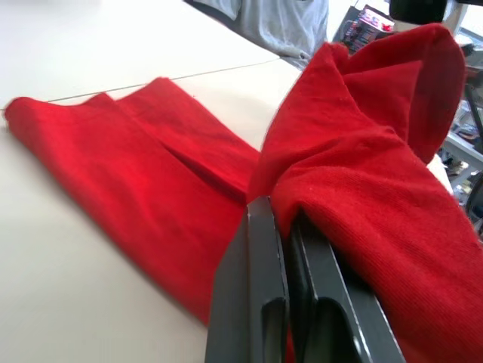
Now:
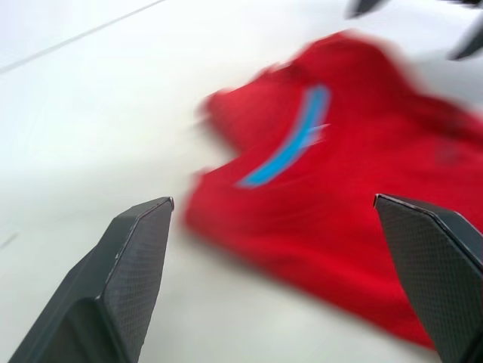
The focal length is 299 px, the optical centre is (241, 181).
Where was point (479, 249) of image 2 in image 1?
on the gripper
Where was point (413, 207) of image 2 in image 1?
on the gripper
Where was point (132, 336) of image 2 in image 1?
on the gripper
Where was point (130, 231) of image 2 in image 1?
on the gripper
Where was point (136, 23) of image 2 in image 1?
[51, 90]
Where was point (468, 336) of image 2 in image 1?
on the gripper
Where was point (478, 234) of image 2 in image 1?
on the gripper
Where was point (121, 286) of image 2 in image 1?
on the gripper
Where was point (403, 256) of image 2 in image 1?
on the gripper
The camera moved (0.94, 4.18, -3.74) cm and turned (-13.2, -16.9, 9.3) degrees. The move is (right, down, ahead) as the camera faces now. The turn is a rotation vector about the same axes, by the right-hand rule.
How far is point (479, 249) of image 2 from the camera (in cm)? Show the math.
In image 1: it moves with the camera, so can't triangulate
Depth by eye ≈ 6.1 cm
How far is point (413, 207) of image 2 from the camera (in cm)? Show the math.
In image 1: it moves with the camera, so can't triangulate
Depth by eye ≈ 7.9 cm
